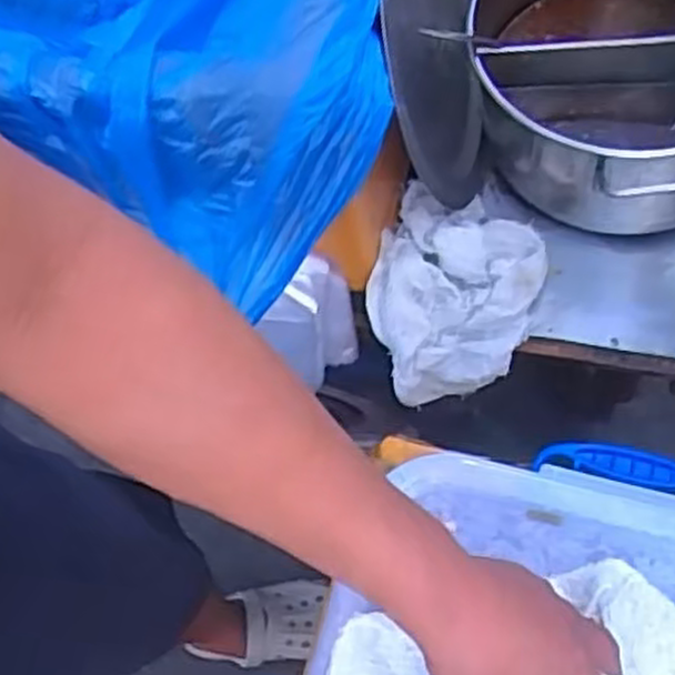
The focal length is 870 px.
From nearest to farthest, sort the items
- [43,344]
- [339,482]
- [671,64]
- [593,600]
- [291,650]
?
[43,344], [339,482], [593,600], [671,64], [291,650]

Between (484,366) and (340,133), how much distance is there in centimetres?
30.1

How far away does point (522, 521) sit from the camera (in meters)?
0.611

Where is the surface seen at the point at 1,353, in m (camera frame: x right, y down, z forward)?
(-0.131, 0.006, 0.368)

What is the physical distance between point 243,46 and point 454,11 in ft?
1.206

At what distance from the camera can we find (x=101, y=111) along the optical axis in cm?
63.2

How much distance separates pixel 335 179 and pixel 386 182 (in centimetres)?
22.3

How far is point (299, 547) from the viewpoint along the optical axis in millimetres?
434

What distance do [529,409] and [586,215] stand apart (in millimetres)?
290

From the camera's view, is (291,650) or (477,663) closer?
(477,663)

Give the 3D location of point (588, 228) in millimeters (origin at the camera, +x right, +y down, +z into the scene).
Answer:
(250, -109, 839)

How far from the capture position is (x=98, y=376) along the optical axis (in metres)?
0.380

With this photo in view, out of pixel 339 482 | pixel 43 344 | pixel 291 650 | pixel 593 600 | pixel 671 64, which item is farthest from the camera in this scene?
pixel 291 650

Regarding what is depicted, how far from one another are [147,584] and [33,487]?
206mm

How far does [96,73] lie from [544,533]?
0.446 metres

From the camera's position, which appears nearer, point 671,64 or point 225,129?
point 225,129

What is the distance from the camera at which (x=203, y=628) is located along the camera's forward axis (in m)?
1.297

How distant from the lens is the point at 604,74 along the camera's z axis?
81.5 cm

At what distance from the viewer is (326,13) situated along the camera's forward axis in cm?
58.6

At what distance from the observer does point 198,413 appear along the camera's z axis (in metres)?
0.393

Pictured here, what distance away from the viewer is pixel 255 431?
0.401 metres

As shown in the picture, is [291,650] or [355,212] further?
[291,650]

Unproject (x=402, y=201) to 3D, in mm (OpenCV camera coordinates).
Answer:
(64, -133, 841)
